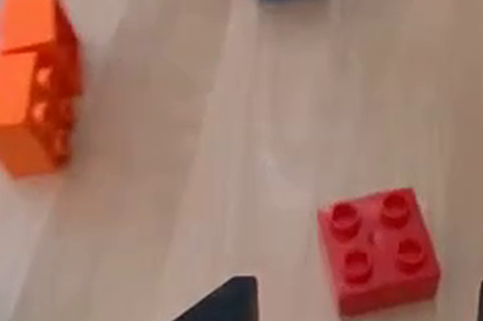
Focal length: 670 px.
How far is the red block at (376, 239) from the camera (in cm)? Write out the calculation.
Real size ≈ 3.5 cm
Edge pixels: (366, 196), (392, 306)
Apparent size = √((392 − 366)² + (306 − 196)²) = 113 px
Distance from the camera = focal length × real size ÷ apparent size = 670 × 3.5 ÷ 113 = 20.8 cm
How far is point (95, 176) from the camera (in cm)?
24.5
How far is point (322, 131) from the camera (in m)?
0.248
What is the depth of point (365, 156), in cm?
24.1
